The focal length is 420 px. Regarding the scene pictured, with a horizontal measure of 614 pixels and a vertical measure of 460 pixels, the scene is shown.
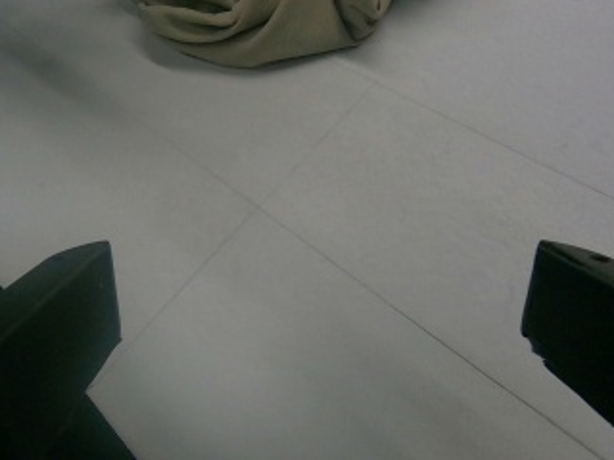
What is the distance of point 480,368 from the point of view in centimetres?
15.6

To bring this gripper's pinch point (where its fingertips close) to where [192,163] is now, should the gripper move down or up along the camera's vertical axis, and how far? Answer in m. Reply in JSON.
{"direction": "up", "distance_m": 0.041}

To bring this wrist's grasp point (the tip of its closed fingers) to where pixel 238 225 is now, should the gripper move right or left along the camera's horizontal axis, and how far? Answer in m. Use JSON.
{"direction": "left", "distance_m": 0.034}

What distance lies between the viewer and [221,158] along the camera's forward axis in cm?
21.1

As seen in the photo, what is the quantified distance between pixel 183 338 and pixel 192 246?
0.04 m

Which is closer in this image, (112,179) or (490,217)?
(490,217)

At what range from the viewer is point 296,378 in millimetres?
162

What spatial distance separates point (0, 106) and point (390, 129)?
0.781 ft

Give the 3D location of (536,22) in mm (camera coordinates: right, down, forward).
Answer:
(120, -110, 226)

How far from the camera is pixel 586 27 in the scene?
8.68 inches

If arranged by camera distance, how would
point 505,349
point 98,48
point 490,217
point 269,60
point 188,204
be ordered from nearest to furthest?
point 505,349 < point 490,217 < point 188,204 < point 269,60 < point 98,48

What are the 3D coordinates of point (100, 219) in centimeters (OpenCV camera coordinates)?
(-10.4, -0.5, 20.4)

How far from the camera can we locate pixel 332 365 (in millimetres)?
162

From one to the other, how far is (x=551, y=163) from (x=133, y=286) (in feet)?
0.64

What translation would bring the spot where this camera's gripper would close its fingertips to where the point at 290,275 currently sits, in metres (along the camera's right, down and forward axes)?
(-0.009, 0.013, 0.068)

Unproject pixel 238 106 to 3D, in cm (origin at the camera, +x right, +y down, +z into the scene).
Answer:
(-3.7, -6.7, 22.5)

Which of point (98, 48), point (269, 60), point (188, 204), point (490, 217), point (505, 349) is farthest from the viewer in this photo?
point (98, 48)

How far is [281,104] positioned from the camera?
0.729 feet

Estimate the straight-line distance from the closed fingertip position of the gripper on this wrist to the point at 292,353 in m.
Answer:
0.07

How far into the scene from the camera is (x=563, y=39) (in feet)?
0.72

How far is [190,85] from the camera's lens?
0.777 ft

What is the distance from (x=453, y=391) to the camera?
15.4 centimetres

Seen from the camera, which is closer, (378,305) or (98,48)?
(378,305)

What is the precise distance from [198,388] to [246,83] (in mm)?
161

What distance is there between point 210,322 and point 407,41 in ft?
0.59

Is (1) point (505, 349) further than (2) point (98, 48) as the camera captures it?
No

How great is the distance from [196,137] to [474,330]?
0.16 m
